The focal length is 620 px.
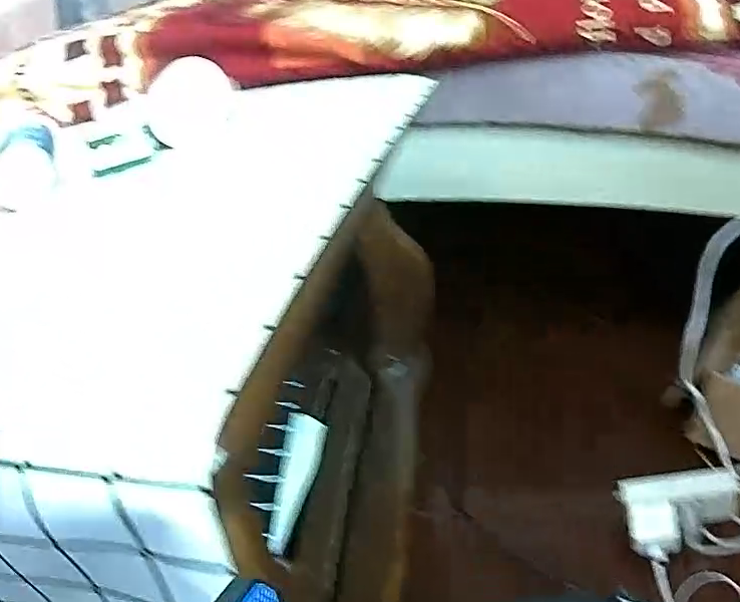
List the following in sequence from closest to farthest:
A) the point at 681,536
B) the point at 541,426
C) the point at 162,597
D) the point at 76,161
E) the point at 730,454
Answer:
the point at 162,597
the point at 76,161
the point at 681,536
the point at 730,454
the point at 541,426

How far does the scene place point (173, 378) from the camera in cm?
22.0

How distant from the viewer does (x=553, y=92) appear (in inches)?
25.77

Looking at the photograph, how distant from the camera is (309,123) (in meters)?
0.49

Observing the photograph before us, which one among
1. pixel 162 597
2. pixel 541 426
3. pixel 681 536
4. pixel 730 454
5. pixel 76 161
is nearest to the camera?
pixel 162 597

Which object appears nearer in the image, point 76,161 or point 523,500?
point 76,161

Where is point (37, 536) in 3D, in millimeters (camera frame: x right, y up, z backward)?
(-144, -86, -216)

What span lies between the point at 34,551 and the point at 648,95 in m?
0.70

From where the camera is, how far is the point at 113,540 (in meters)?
0.21

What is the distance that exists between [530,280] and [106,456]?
3.206 ft

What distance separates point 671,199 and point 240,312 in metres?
0.63

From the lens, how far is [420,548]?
2.115ft

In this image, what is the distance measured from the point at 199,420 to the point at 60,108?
72.9cm

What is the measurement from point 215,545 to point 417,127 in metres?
0.60

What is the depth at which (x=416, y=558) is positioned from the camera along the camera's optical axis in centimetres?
63.4

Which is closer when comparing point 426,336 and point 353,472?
point 353,472

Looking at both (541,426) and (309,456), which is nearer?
(309,456)

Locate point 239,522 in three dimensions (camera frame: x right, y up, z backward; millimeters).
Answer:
(-50, -76, -209)

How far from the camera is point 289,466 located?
0.66 m

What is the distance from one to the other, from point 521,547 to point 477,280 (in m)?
0.57

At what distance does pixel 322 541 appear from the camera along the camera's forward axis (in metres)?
0.57

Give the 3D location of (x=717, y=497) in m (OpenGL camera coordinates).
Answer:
(0.372, -0.209, -0.564)

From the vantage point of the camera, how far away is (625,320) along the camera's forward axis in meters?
0.96
